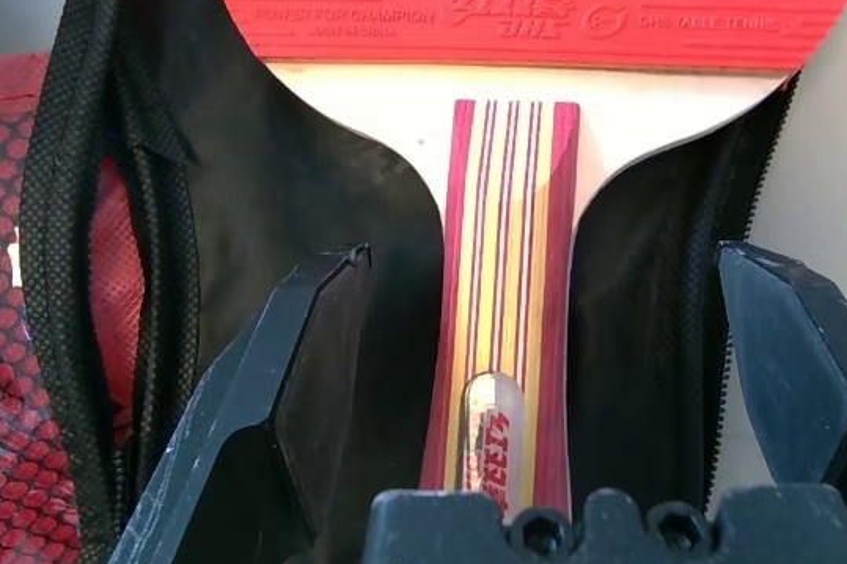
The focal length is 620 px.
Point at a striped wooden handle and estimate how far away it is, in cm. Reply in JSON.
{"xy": [497, 418], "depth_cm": 10.9}
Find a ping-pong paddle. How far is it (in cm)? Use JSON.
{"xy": [568, 13], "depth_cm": 12.2}
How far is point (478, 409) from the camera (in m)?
0.109
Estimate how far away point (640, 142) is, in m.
0.118
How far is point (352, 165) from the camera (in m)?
0.141
